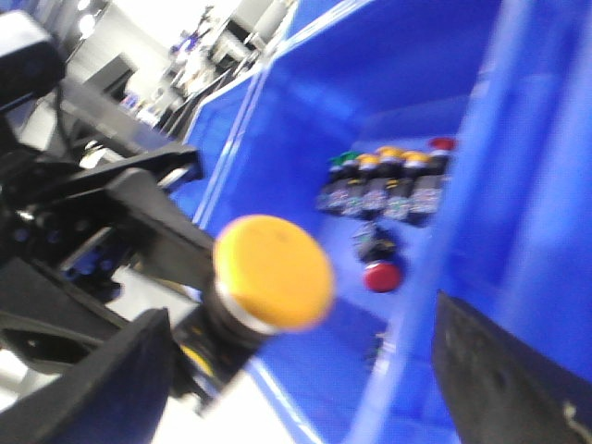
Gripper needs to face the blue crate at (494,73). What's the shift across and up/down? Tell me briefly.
Roughly 8.6 cm to the right and 5.8 cm up.
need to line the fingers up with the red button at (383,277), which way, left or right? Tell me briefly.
That's right.
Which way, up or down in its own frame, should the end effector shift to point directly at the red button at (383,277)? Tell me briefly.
The gripper should go down.
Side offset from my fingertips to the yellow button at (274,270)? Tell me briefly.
0.8 cm to the left or so.
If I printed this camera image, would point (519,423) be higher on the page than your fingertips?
No.
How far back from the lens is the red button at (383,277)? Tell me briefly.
Somewhere near 43.5 cm.
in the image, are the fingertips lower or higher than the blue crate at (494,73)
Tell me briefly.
In the image, the fingertips appear lower than the blue crate at (494,73).
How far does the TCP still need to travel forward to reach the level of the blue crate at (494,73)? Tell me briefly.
10.9 cm.
